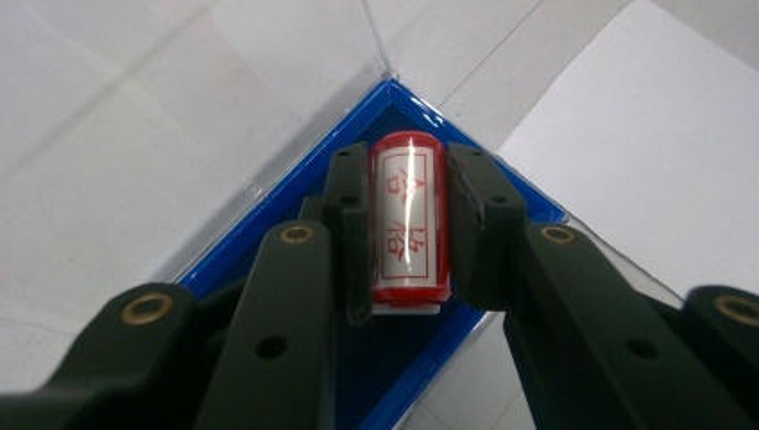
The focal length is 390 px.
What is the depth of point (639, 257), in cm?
14.4
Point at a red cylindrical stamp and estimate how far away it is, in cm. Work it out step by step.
Pixel: (409, 210)
Endpoints: (405, 131), (412, 308)
Apparent span = √((412 − 405)² + (308 − 131)²) = 177 px
Actual span ≈ 4.9 cm
Depth = focal length × actual span / apparent span = 390 × 4.9 / 177 = 10.8 cm
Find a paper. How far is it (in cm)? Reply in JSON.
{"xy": [634, 144], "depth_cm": 15.6}
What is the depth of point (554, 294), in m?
0.065
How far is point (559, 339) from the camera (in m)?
0.063
